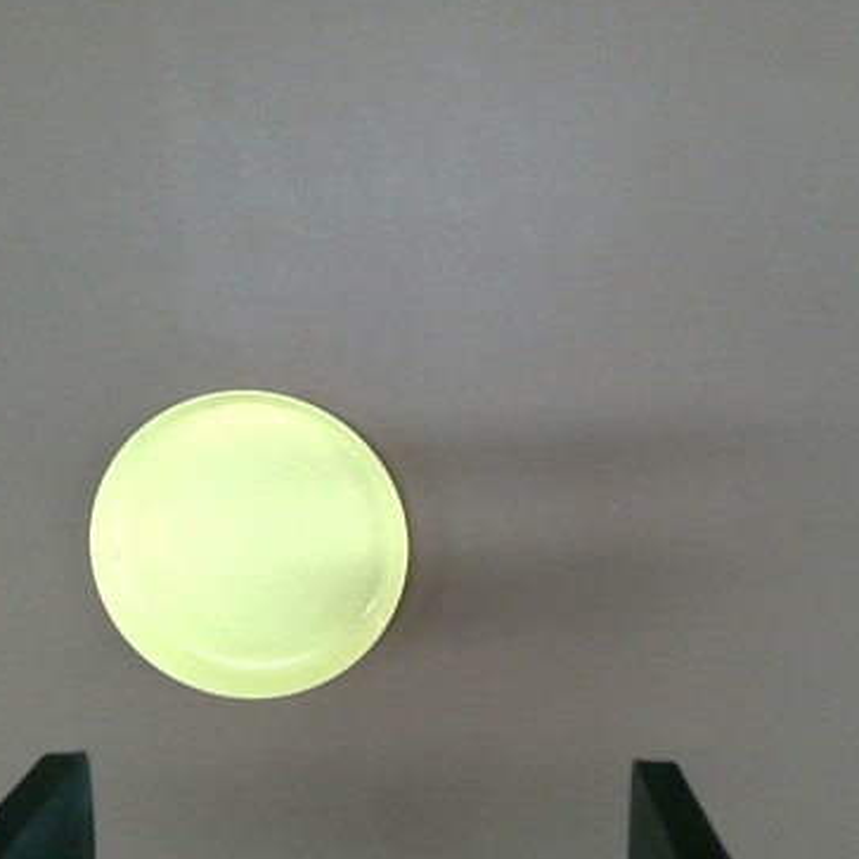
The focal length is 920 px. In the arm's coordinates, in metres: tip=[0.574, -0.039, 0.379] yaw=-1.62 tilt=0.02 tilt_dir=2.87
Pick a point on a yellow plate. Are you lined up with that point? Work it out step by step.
Yellow plate: pixel (247, 543)
Spot straight below the gripper: (407, 462)
Error right in the image ≈ -0.096 m
Error up in the image ≈ -0.048 m
Image right, in the arm's axes = (cos(yaw), sin(yaw)) = (cos(-1.62), sin(-1.62)) = (-0.049, -0.999)
Image up, in the arm's axes = (-sin(yaw), cos(yaw)) = (0.999, -0.049)
Move = error right × image right + error up × image up = -0.096 × (-0.049, -0.999) + (-0.048) × (0.999, -0.049) = (-0.043, 0.098) m
New position = tip + move = (0.574, -0.039) + (-0.043, 0.098) = (0.531, 0.059) m
Distance to move = √((-0.043)² + 0.098²) = 0.107 m
Lined up (within 0.02 m)? 0.107 ≥ 0.02, so no
